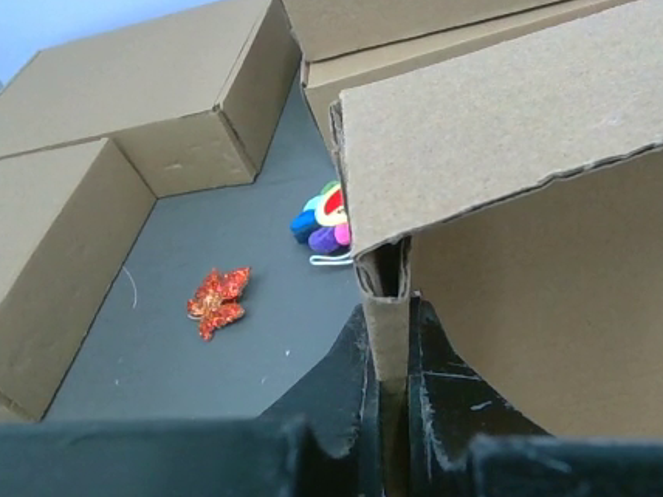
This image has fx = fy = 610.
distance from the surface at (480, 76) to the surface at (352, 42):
28.7 cm.
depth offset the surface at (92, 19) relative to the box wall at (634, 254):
45.3 cm.
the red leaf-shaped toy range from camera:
35.9 cm.
